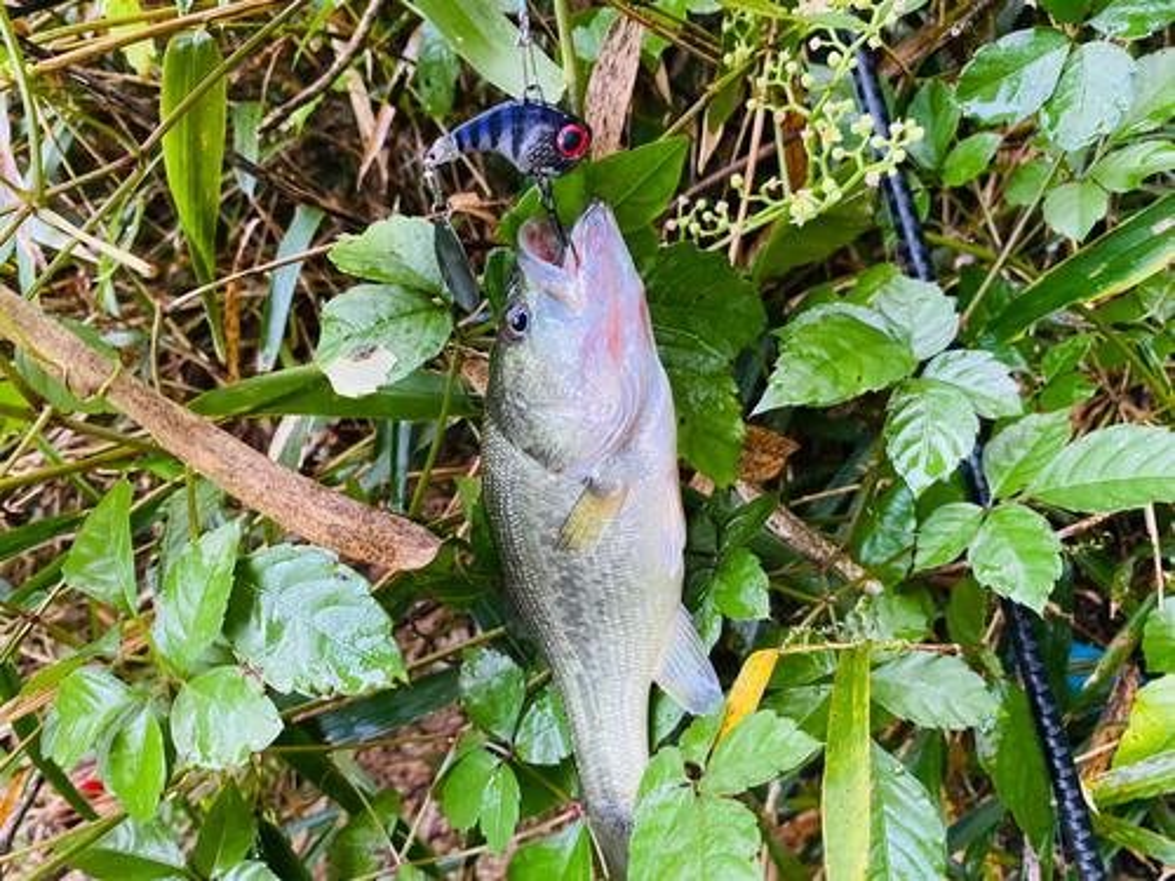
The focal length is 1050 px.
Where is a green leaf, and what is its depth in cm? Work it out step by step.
Location: (196, 153)
Endpoints: (189, 31), (217, 353)
Size in pixels = √((217 − 189)² + (353 − 31)²) = 323 px
True size ≈ 12.0 cm
Distance = focal length × true size ÷ size in pixels = 1050 × 12.0 ÷ 323 = 39.0 cm
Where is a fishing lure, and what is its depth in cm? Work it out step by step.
Location: (520, 139)
Endpoints: (438, 139), (591, 139)
Size in pixels = 591 − 438 = 153 px
True size ≈ 4.2 cm
Distance = focal length × true size ÷ size in pixels = 1050 × 4.2 ÷ 153 = 28.8 cm
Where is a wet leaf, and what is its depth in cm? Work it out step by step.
Location: (311, 623)
Endpoints: (238, 576), (405, 680)
Size in pixels = √((405 − 238)² + (680 − 576)²) = 197 px
True size ≈ 6.1 cm
Distance = focal length × true size ÷ size in pixels = 1050 × 6.1 ÷ 197 = 32.5 cm
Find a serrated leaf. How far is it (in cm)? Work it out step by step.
Location: (703, 348)
Endpoints: (692, 243), (720, 485)
Size in pixels = √((720 − 692)² + (485 − 243)²) = 244 px
True size ≈ 7.9 cm
Distance = focal length × true size ÷ size in pixels = 1050 × 7.9 ÷ 244 = 34.0 cm
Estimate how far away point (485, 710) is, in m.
0.36
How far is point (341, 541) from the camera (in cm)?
33.8
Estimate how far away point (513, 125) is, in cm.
28.9
